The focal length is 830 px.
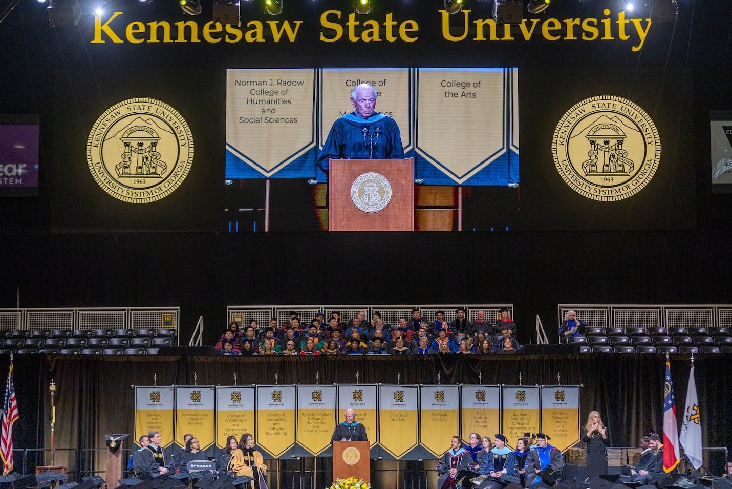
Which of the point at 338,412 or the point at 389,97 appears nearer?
the point at 338,412

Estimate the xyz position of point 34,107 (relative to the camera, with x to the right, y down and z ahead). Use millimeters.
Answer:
(-8747, -3614, 21933)

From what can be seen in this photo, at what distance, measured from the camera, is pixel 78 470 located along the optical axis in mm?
16031

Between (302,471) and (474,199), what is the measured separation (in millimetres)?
8317

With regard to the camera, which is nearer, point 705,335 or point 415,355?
point 415,355

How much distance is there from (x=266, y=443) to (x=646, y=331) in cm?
961

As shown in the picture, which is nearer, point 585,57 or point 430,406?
point 430,406

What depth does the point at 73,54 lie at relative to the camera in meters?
21.5

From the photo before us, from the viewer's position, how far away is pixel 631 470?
44.8 ft

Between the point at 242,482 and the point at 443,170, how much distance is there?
10298 millimetres

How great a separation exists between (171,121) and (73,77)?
8.87ft

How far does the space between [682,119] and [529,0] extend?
193 inches

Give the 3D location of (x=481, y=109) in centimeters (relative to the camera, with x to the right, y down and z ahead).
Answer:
(291, -339, 2092)

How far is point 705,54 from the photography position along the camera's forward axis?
21427 millimetres

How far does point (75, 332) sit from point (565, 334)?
1139 cm

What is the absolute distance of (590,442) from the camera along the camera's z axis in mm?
14914

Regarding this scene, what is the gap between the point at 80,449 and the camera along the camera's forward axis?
16179 mm

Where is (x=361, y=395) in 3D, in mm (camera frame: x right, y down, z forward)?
(-96, 2968, 16334)

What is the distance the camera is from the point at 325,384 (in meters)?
16.5

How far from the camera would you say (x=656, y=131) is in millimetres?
20970

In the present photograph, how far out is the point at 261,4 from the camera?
1849 cm
